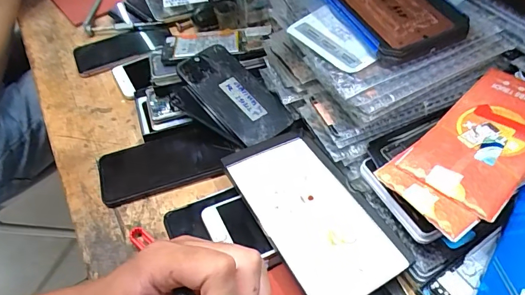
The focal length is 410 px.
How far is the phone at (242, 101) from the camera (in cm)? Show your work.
Edges: (193, 56), (274, 137)
Physical span across the line of sight ≈ 14.7 cm
Span in pixels = √((274 - 193)² + (137 - 56)²) = 115 px
Depth = focal length · physical span / span in pixels = 410 · 14.7 / 115 = 52.4 cm
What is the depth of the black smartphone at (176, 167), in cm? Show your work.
Edges: (101, 189), (238, 147)
Physical span across the line of sight ≈ 17.7 cm
Span in pixels = √((238 - 101)² + (189 - 147)²) = 143 px
Depth = focal length · physical span / span in pixels = 410 · 17.7 / 143 = 50.7 cm
